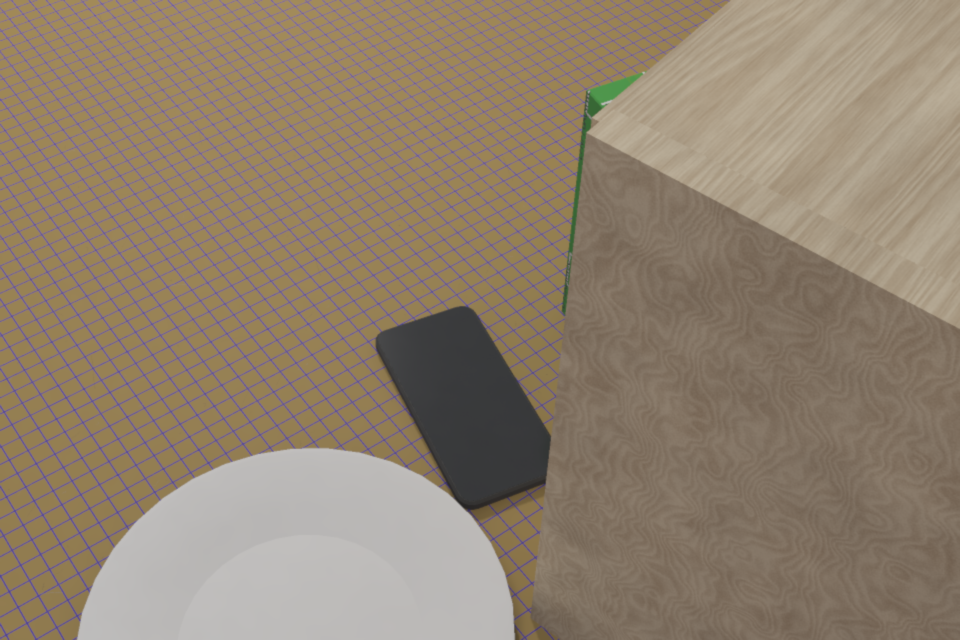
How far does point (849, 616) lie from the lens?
19.70 inches

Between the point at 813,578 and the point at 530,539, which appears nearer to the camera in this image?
the point at 813,578

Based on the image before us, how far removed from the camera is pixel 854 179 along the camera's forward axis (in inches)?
16.60

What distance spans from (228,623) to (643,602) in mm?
229

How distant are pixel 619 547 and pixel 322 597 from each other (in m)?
0.19

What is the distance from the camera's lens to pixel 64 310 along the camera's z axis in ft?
2.72

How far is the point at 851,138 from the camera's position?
0.43 m

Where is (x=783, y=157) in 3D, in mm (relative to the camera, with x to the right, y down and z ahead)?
(103, -55, 428)

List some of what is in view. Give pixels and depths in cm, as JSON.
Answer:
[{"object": "phone", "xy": [467, 406], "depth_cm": 77.6}]

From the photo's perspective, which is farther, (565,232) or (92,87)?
(92,87)

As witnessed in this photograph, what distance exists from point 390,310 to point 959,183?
18.56 inches

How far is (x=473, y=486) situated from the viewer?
73.8 centimetres

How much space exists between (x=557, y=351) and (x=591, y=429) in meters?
0.28

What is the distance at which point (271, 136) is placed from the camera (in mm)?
949

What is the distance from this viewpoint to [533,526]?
2.397ft

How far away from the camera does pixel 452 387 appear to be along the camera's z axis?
2.577 ft

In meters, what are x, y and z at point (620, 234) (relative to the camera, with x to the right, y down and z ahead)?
(0.050, -0.031, 0.453)

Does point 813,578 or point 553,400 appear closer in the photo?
point 813,578
